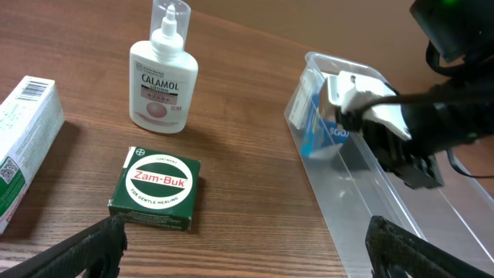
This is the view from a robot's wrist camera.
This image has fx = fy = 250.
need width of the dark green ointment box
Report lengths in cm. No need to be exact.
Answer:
6 centimetres
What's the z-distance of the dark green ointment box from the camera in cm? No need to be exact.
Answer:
20 centimetres
